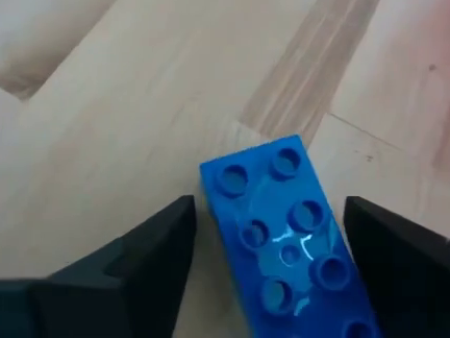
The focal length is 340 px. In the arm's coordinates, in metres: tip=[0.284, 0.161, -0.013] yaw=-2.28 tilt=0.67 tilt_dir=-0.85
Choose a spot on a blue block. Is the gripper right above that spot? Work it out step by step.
Blue block: pixel (286, 233)
Spot straight below the gripper: (269, 209)
Offset right in the image ≈ 0.000 m
Offset up in the image ≈ -0.009 m
Image right, in the arm's axes = (cos(yaw), sin(yaw)) = (cos(-2.28), sin(-2.28)) = (-0.651, -0.759)
Image up, in the arm's axes = (-sin(yaw), cos(yaw)) = (0.759, -0.651)
Move = offset right × image right + offset up × image up = 0.000 × (-0.651, -0.759) + (-0.009) × (0.759, -0.651) = (-0.007, 0.006) m
New position = tip + move = (0.284, 0.161) + (-0.007, 0.006) = (0.277, 0.167) m
Distance to move = √((-0.007)² + 0.006²) = 0.009 m
Lined up (within 0.02 m)? 0.009 < 0.02, so yes
